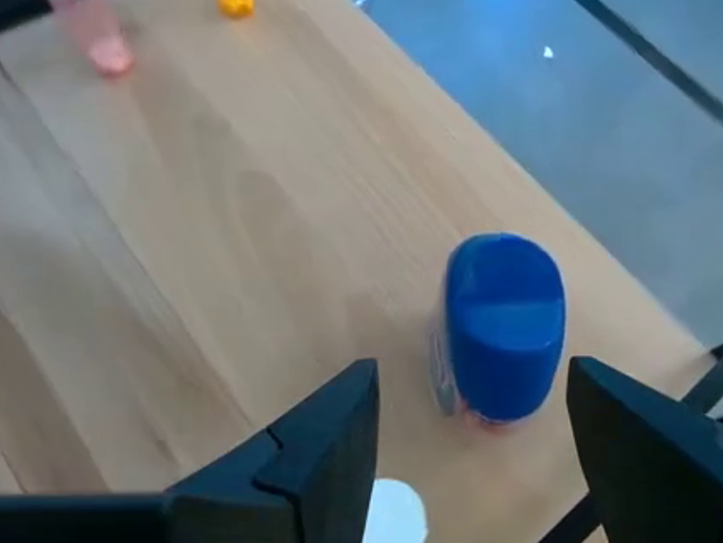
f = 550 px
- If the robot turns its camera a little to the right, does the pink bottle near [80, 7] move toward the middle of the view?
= no
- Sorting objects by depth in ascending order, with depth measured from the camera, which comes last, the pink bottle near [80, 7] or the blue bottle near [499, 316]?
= the pink bottle
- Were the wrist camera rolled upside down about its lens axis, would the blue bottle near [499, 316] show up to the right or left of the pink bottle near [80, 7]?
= left
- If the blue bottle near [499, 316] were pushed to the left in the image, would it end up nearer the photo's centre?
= yes
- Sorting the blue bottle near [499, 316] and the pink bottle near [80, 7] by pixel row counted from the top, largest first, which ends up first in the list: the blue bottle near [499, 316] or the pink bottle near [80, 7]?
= the blue bottle
